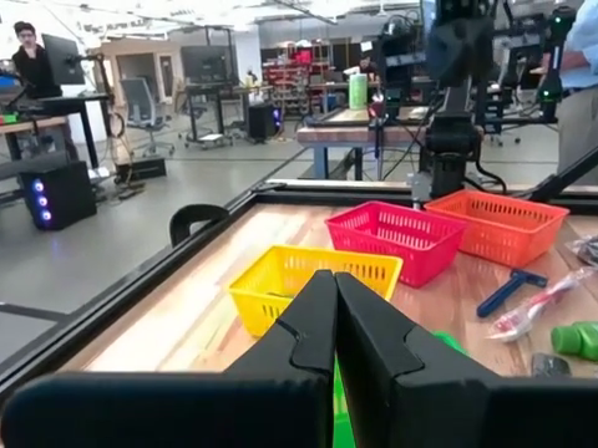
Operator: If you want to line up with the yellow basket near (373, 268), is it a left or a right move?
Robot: I'd say right.
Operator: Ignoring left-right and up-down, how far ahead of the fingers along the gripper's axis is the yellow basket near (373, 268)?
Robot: 29.0 cm or so.
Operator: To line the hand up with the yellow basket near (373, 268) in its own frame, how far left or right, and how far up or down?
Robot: You'd move 6.9 cm right and 13.0 cm down.
